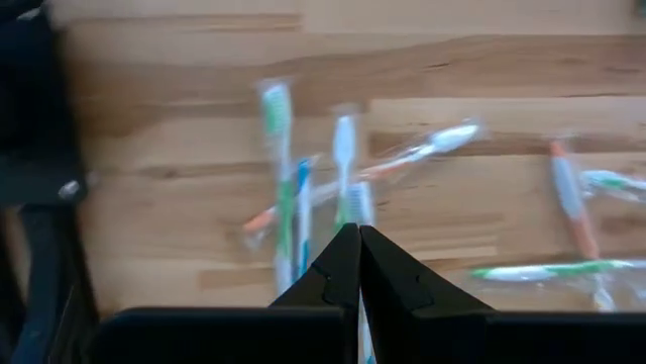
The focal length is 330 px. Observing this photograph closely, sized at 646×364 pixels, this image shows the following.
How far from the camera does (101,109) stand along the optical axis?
8.80 inches

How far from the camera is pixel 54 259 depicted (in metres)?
0.225

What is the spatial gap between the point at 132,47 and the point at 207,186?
10.5cm

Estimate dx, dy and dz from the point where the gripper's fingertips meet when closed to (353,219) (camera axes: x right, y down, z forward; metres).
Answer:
(0.013, 0.009, 0.149)

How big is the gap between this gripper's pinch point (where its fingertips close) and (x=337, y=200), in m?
0.144

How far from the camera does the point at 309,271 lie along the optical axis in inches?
2.83

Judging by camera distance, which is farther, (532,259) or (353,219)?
(532,259)

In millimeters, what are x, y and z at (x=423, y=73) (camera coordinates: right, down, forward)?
(71, -81, 236)

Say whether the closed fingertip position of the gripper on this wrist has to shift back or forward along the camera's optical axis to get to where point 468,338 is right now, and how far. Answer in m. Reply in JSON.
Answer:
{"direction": "back", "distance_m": 0.072}

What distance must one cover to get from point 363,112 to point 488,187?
12.0 centimetres

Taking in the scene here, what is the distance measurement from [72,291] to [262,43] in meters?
0.223

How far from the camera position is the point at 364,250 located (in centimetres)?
8.6

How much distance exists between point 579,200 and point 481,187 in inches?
3.50

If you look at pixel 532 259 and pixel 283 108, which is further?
pixel 532 259

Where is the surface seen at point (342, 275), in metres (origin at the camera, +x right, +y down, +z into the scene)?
(0.004, 0.019, 0.069)

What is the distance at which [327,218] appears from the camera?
0.848ft

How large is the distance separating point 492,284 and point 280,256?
0.620ft

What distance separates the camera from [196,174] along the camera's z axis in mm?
242

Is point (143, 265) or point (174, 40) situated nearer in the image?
point (174, 40)

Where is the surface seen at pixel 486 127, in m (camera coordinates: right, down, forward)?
(0.124, -0.043, 0.250)

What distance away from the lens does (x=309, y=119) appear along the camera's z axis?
238 millimetres

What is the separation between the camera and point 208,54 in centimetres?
22.0

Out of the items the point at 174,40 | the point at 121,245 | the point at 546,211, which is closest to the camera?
the point at 174,40

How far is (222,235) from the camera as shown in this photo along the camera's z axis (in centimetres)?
25.7

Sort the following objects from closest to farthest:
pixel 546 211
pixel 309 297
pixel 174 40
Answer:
pixel 309 297, pixel 174 40, pixel 546 211

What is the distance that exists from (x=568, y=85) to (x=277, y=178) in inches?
9.18

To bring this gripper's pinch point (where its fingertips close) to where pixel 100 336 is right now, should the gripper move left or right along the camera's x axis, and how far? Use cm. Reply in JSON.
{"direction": "left", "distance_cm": 3.5}
